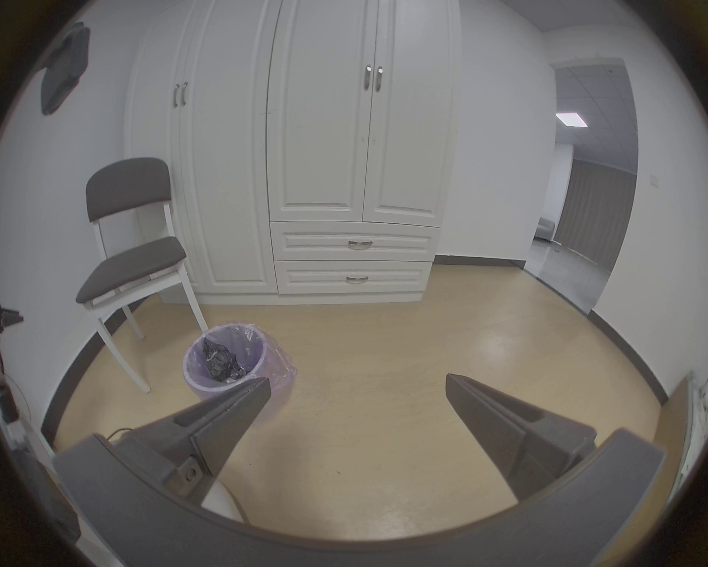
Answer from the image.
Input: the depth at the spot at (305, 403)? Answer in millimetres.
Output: 549 mm
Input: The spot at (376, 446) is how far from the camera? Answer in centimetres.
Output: 44.3 cm
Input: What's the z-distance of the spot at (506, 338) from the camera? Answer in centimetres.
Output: 84.7 cm
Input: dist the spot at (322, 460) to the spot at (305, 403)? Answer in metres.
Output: 0.188 m
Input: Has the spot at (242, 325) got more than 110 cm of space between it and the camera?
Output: No
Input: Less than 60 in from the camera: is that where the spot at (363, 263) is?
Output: Yes
